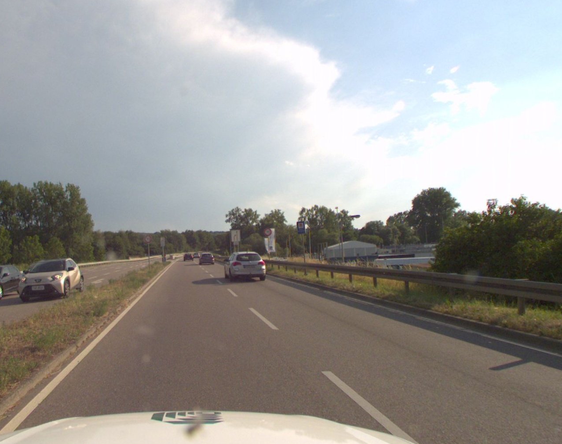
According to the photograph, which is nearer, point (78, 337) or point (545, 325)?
point (78, 337)

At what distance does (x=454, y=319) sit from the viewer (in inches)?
367

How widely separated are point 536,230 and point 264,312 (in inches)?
305

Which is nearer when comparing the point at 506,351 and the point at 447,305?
the point at 506,351

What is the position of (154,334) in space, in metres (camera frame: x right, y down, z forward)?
(-2.40, 2.09, 7.62)

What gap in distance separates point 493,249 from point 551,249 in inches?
57.0

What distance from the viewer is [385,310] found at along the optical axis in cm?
1115

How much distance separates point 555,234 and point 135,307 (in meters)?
12.2

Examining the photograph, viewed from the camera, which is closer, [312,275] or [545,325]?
[545,325]

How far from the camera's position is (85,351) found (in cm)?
610

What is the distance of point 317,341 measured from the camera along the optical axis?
23.8 feet

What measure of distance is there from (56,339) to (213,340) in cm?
260

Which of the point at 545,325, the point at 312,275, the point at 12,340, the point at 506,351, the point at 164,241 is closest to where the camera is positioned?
the point at 12,340

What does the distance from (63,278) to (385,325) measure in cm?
1120

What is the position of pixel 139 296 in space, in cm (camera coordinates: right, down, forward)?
(-503, 259, 1422)

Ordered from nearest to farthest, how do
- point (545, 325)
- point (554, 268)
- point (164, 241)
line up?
point (545, 325) → point (554, 268) → point (164, 241)

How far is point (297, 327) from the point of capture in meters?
8.58

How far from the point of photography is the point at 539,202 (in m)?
13.4

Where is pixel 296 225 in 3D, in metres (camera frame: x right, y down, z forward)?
(0.53, 0.21, 22.68)

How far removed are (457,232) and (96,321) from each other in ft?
39.0

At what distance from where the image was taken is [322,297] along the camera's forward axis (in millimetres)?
14113

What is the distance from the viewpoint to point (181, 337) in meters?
7.40

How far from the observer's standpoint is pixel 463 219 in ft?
49.1
